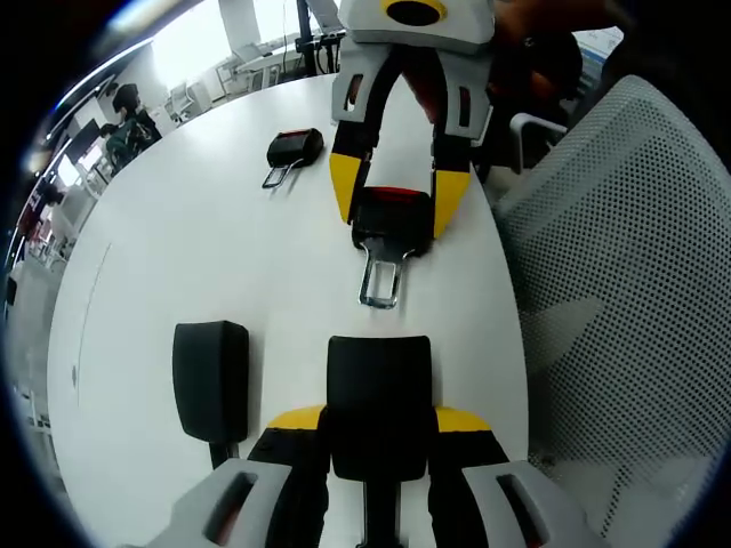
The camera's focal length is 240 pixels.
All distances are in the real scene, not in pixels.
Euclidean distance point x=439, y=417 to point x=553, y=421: 4.2 in
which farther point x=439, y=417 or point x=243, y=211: point x=243, y=211
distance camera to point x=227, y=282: 6.4 in
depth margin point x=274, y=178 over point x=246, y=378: 2.9 in
